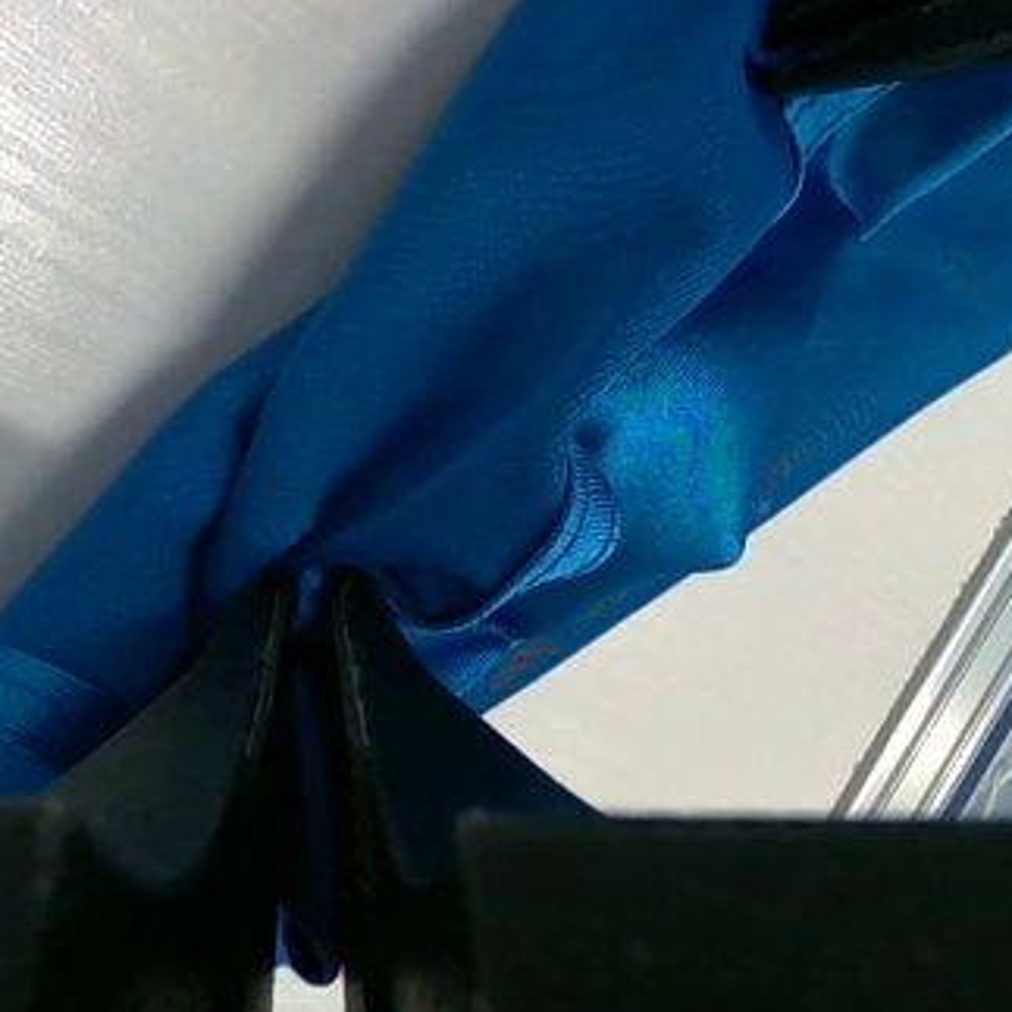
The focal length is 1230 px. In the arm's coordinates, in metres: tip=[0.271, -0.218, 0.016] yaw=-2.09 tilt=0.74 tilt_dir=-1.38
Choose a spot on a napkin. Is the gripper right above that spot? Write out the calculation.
Napkin: pixel (640, 258)
Going straight down, the gripper lands at: (260, 571)
Offset right in the picture ≈ 0.040 m
Offset up in the picture ≈ 0.039 m
Picture right, in the arm's axes = (cos(yaw), sin(yaw)) = (cos(-2.09), sin(-2.09)) = (-0.496, -0.868)
Picture up, in the arm's axes = (-sin(yaw), cos(yaw)) = (0.868, -0.496)
Move = offset right × picture right + offset up × picture up = 0.040 × (-0.496, -0.868) + 0.039 × (0.868, -0.496) = (0.014, -0.054) m
Target = tip + move = (0.271, -0.218) + (0.014, -0.054) = (0.285, -0.272) m
Length of the move = √(0.014² + (-0.054)²) = 0.056 m
Lined up (within 0.02 m)? 0.056 ≥ 0.02, so no
